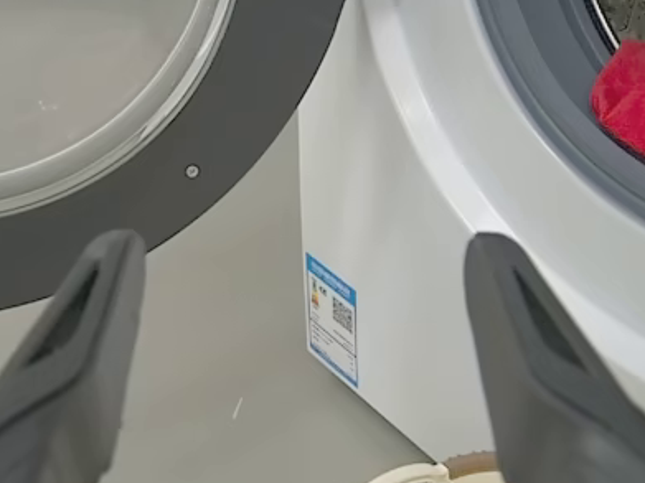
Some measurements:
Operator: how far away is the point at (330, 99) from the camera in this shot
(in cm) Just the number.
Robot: 55.4
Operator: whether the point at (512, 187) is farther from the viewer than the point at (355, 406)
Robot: nope
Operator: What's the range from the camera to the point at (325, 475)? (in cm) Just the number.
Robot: 65.4
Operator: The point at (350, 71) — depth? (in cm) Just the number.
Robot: 52.3
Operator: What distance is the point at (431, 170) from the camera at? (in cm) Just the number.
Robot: 49.8
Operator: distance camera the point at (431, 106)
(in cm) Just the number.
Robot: 49.7
